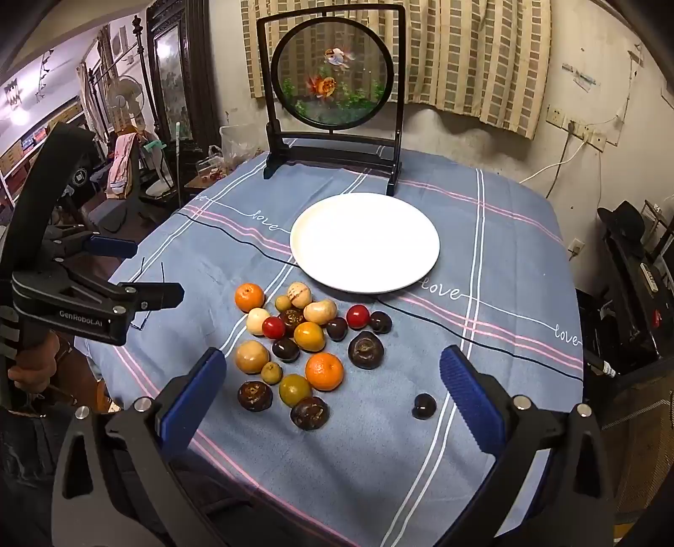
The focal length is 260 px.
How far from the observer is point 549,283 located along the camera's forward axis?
1.188 ft

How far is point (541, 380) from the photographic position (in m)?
0.257

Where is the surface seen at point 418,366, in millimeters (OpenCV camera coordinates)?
(109, 119, 308)

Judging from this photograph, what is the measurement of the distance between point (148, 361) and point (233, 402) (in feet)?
0.550

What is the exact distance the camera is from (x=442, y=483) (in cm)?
20.2

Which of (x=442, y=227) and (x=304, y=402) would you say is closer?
(x=304, y=402)

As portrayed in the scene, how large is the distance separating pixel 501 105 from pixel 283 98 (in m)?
0.788

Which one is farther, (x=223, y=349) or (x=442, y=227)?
(x=442, y=227)

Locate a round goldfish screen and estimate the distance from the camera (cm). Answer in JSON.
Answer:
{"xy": [335, 76], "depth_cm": 46.8}

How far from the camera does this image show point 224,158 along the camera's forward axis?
4.088 feet

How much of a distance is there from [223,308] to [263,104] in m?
1.424

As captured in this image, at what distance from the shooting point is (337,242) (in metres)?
0.465

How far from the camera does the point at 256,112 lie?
1.332m

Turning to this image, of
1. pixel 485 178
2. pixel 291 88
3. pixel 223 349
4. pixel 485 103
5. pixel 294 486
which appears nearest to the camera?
pixel 294 486

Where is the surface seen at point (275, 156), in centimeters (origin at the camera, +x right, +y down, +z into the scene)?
(-16.7, -33.7, 66.8)

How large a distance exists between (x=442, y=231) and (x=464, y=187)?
20.1 cm

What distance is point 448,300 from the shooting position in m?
0.374

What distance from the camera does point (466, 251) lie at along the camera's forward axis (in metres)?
0.431
